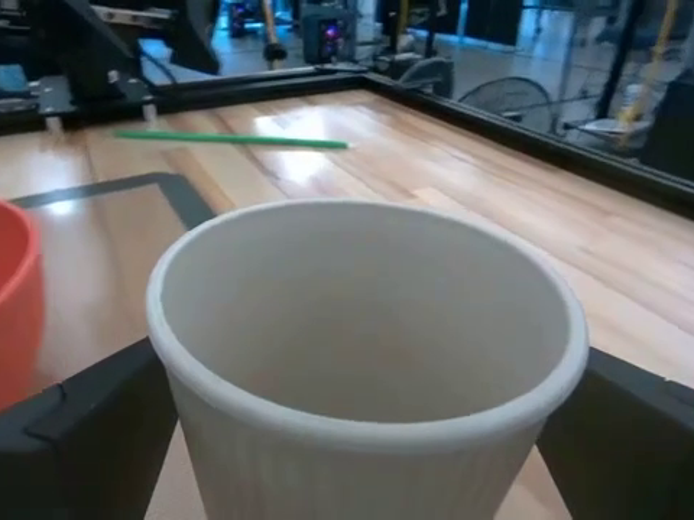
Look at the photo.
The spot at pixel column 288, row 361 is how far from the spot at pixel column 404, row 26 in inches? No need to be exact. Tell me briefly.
It's about 195 inches.
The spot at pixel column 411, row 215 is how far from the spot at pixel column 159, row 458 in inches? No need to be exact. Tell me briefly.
It's about 3 inches.
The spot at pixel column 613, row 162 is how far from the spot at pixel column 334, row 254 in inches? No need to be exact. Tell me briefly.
It's about 15 inches.
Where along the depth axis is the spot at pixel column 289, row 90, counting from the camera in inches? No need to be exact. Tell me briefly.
I'd estimate 25 inches.
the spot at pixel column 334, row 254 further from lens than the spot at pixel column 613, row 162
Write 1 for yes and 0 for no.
0
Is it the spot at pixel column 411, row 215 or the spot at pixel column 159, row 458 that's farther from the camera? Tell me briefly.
The more distant is the spot at pixel column 411, row 215.
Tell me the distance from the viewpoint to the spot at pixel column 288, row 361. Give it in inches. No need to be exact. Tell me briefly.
5 inches.
